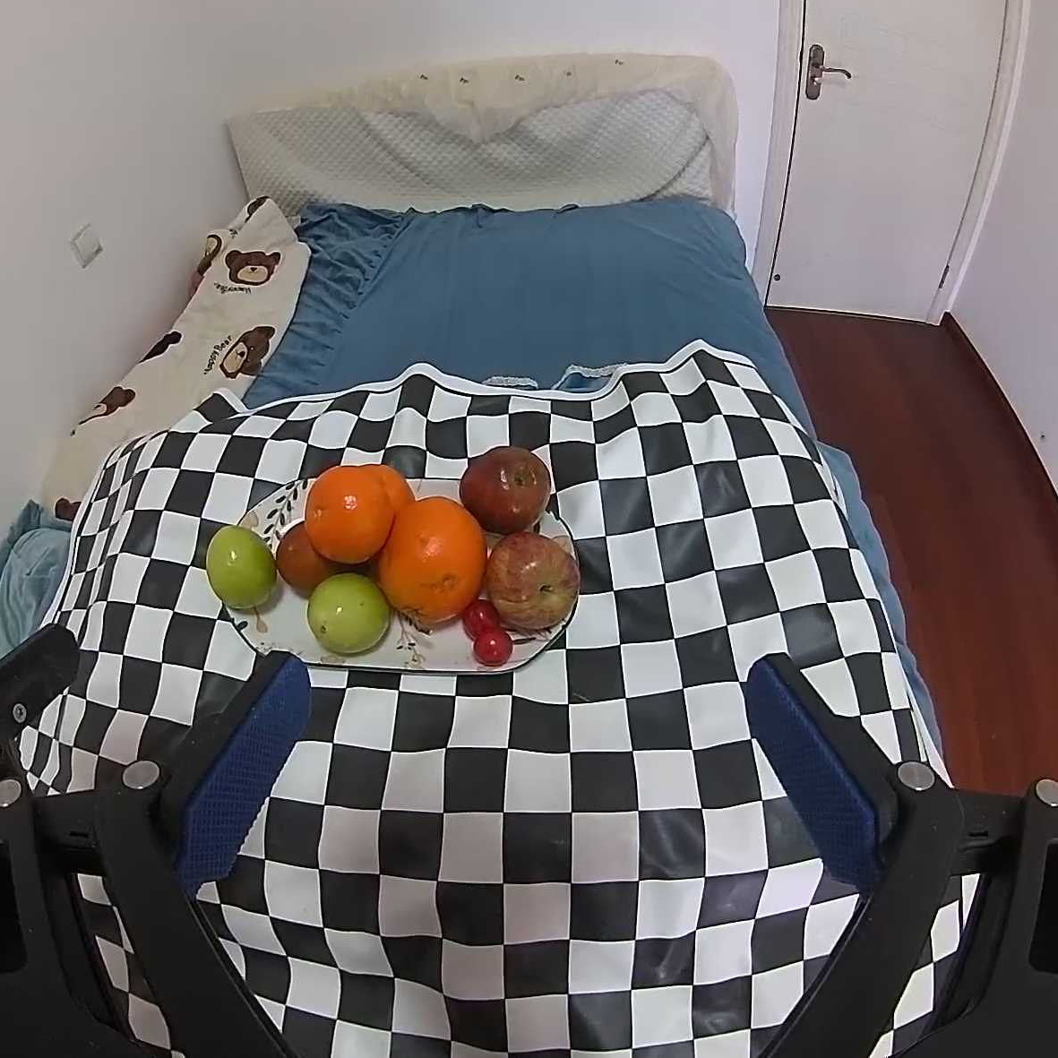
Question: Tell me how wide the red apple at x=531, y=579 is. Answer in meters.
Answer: Probably around 0.063 meters.

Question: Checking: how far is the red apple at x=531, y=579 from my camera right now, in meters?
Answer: I'd say 0.359 meters.

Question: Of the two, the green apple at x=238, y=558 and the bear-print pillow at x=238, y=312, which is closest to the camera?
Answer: I'd say the green apple.

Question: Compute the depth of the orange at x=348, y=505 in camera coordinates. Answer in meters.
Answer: That's 0.341 meters.

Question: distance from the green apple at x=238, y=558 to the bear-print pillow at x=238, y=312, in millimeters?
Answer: Estimated: 1096 millimeters.

